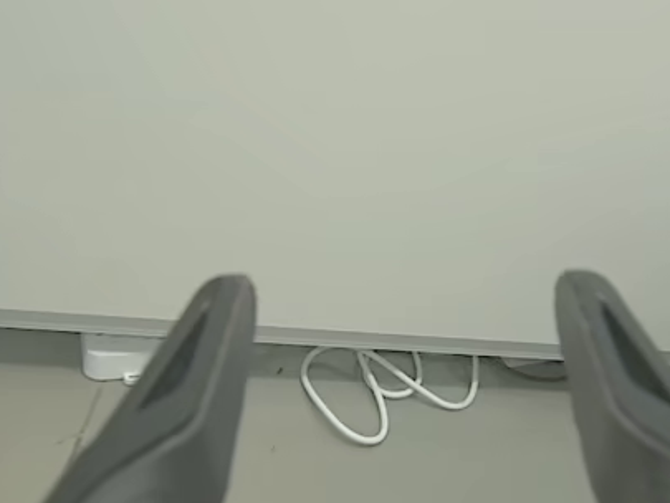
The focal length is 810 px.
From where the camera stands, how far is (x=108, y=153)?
0.730m

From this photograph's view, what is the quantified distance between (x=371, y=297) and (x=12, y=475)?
1.178 feet

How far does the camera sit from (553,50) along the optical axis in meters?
0.692

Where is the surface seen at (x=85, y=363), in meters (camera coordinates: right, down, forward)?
(-0.250, 0.113, 0.857)

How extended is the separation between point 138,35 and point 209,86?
0.069 meters

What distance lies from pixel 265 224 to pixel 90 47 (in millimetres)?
214

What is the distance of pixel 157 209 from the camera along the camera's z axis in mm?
759

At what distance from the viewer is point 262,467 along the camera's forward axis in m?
0.775

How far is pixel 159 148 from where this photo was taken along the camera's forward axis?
2.387ft

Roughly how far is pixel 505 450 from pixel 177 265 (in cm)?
38.0

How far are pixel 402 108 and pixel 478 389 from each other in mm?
356

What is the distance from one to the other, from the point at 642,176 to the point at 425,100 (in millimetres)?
231

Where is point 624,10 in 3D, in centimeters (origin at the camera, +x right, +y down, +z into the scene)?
(25.2, -21.0, 67.4)

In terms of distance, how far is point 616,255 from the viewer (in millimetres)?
803

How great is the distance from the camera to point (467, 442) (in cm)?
83.1

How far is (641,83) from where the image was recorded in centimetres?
70.8

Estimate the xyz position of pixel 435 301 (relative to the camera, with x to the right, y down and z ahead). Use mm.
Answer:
(106, 52, 825)

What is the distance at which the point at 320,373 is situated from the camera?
0.900 m
